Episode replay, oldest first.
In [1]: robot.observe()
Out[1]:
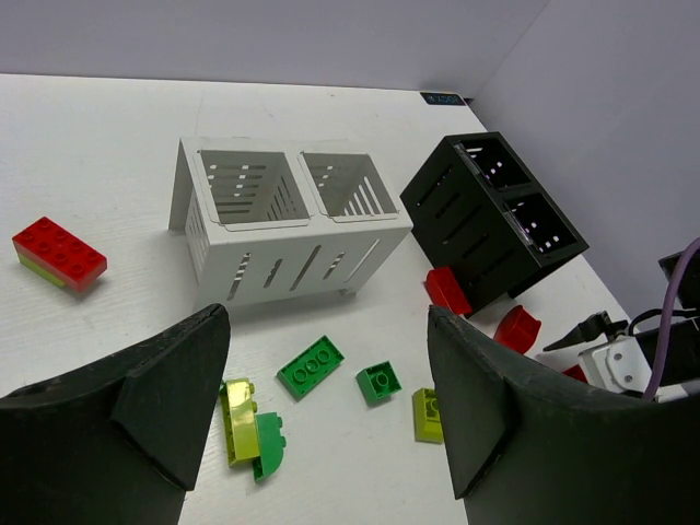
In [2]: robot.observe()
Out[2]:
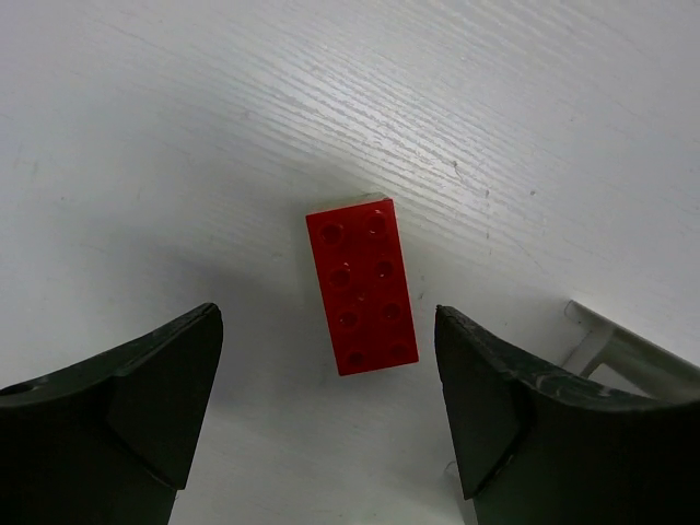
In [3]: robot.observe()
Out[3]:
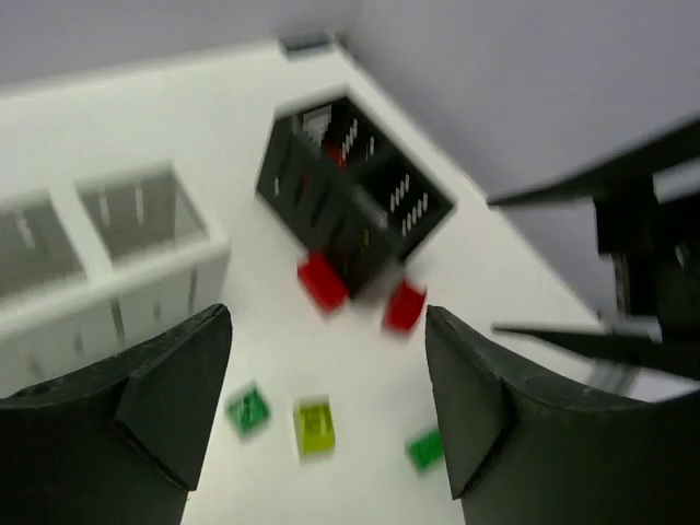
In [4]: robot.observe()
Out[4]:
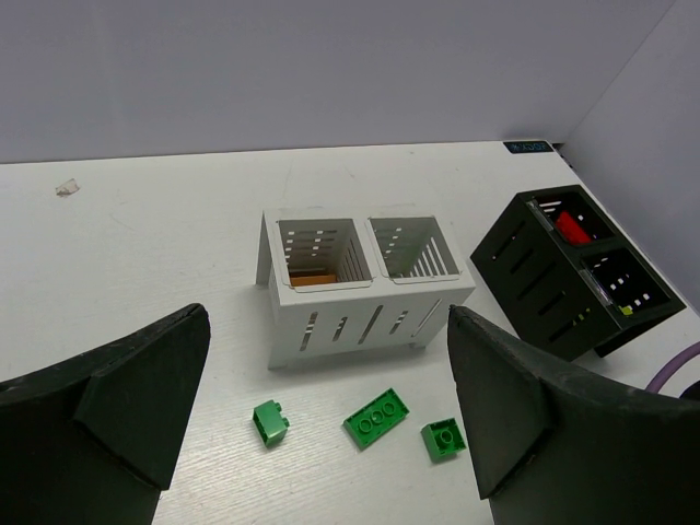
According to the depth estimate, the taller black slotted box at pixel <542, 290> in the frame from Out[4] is 19.7 inches from the camera.
